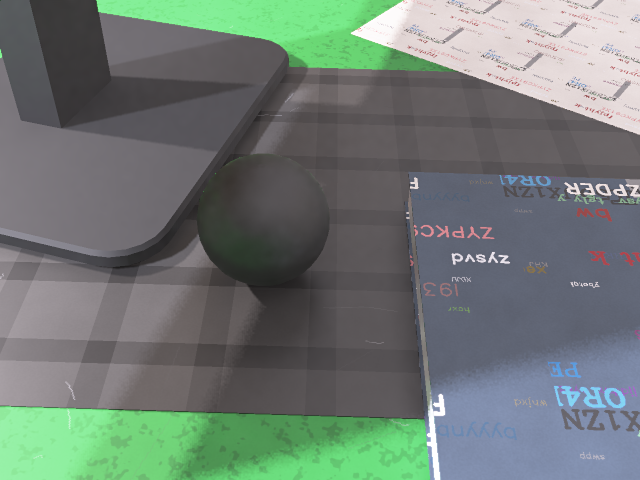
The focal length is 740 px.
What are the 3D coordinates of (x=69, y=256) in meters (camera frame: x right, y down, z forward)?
(-0.113, 0.007, 0.332)

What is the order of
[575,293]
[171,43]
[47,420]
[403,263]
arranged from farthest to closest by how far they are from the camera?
[171,43] → [403,263] → [575,293] → [47,420]

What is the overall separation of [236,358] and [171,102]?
0.607 ft

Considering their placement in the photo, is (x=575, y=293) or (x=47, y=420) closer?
(x=47, y=420)

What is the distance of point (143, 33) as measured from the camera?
484 millimetres

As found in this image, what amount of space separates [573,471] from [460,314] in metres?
0.073

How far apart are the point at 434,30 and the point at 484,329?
11.71 inches

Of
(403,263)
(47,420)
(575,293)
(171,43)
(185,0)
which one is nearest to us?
(47,420)

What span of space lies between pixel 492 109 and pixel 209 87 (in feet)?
0.555

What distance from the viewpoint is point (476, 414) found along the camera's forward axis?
0.835ft

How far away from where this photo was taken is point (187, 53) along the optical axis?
465 millimetres

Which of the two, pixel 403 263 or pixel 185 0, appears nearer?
pixel 403 263

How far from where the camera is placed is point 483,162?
40.1 centimetres

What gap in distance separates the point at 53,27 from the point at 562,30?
344 mm

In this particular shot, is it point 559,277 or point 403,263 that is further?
point 403,263

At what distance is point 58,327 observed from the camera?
30.6 cm

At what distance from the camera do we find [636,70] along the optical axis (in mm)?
481

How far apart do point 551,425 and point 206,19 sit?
38.6cm

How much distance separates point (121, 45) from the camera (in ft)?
1.545

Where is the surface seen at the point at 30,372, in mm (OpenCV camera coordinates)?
(-113, 52, 288)

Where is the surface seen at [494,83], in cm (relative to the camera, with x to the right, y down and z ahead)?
(11.0, -9.9, 46.5)

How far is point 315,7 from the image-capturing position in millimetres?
544

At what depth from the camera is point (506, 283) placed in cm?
30.3
